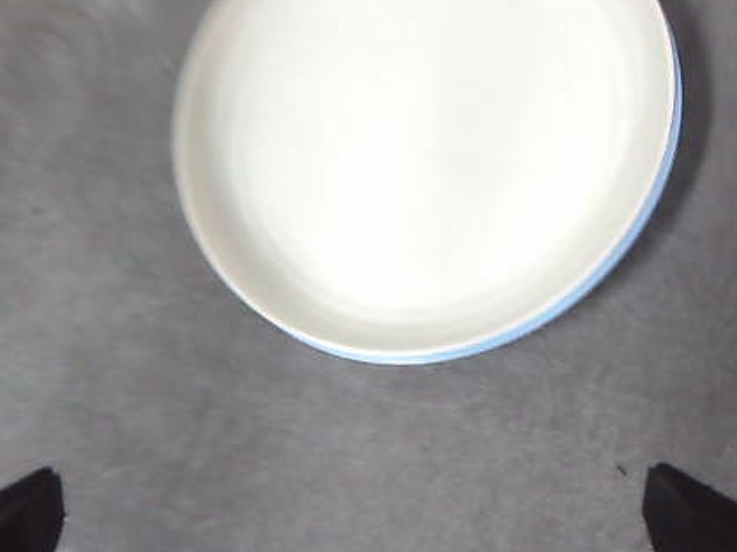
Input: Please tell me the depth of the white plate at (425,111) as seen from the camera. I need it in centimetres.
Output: 34.5 centimetres
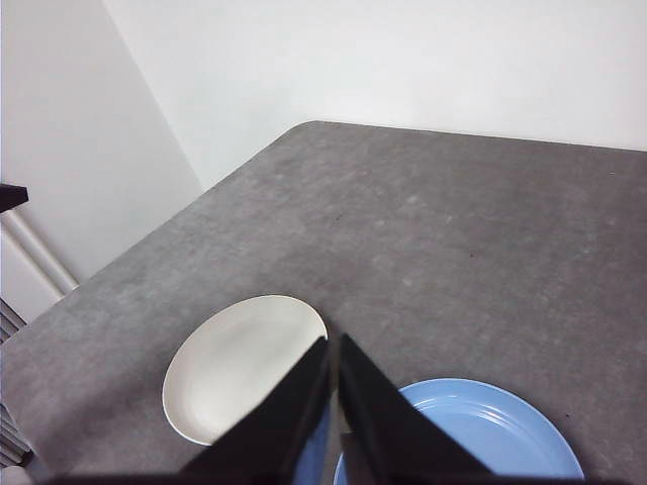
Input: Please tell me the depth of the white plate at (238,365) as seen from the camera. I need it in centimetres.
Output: 55.7 centimetres
